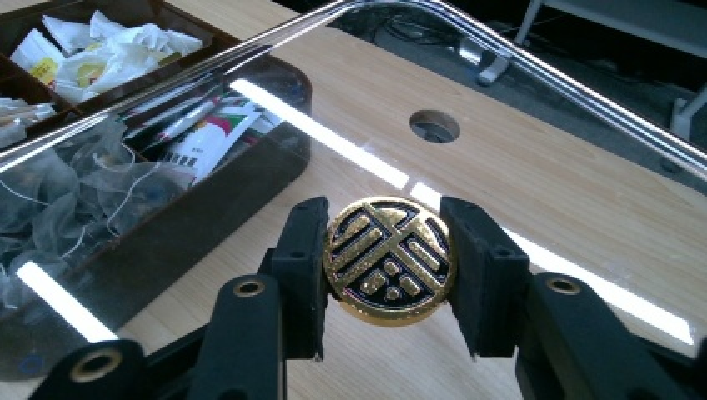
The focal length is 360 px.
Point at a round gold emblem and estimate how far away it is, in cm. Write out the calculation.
Location: (389, 259)
Opposite edges: (389, 197), (389, 325)
Size in the image = 325 - 197 = 128 px
True size ~ 3.1 cm
Depth = focal length * true size / size in the image = 360 * 3.1 / 128 = 8.7 cm
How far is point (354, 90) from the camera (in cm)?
37.6
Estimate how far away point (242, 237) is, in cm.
25.5
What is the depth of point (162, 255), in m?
0.207
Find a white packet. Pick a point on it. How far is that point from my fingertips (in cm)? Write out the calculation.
Where the fingertips would meet: at (381, 221), depth ~ 11.2 cm
White packet: at (69, 32), depth ~ 30.8 cm
Ahead = object depth - fingertip depth = 30.8 - 11.2 = 19.6 cm
Right of the fingertips ~ -25.1 cm
Down from the fingertips ~ -15.0 cm
Total distance = sqrt(ahead**2 + right**2 + down**2) = sqrt(19.6**2 + (-25.1)**2 + (-15.0)**2) = 35.2 cm
